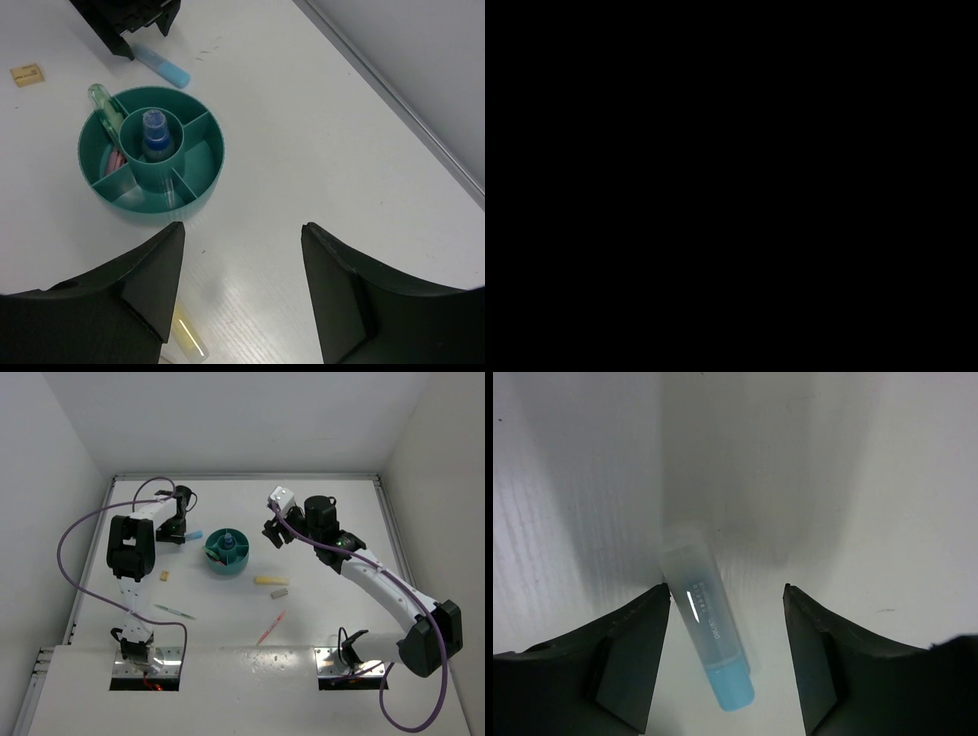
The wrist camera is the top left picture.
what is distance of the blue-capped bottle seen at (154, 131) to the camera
25.4 cm or so.

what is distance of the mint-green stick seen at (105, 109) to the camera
30.5 cm or so.

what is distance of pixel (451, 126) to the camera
52.4 cm or so.

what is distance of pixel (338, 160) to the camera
46.0 cm or so.

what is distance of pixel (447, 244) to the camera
45.1 cm or so.

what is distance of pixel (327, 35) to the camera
55.0 cm or so.

